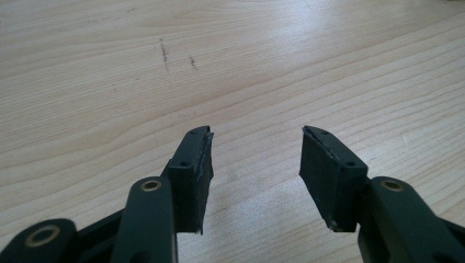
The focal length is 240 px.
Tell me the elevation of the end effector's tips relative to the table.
3.6 centimeters

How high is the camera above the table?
13.9 centimeters

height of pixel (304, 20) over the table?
0.0 centimeters

